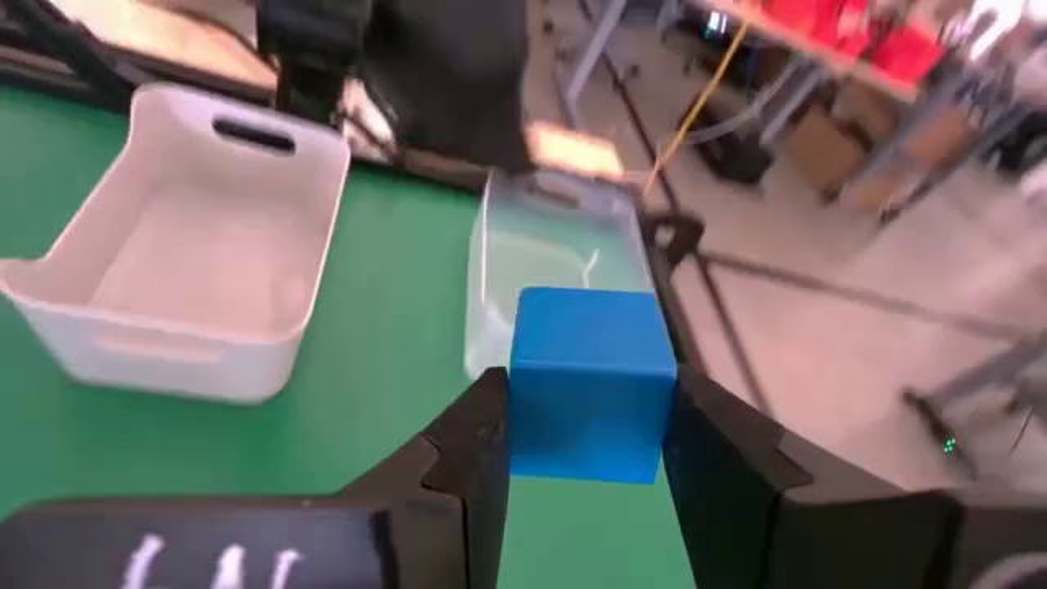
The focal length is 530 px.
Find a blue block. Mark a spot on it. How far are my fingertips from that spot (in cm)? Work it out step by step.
Where the fingertips would meet: at (577, 388), depth ~ 10.9 cm
Blue block: at (594, 360), depth ~ 8.9 cm
Ahead = object depth - fingertip depth = 8.9 - 10.9 = -2.0 cm
Right of the fingertips ~ 0.1 cm
Down from the fingertips ~ -0.8 cm
Distance = sqrt(ahead**2 + right**2 + down**2) = sqrt((-2.0)**2 + 0.1**2 + (-0.8)**2) = 2.2 cm
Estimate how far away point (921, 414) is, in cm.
211.0
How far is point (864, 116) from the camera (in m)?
2.94
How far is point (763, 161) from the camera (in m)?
2.71
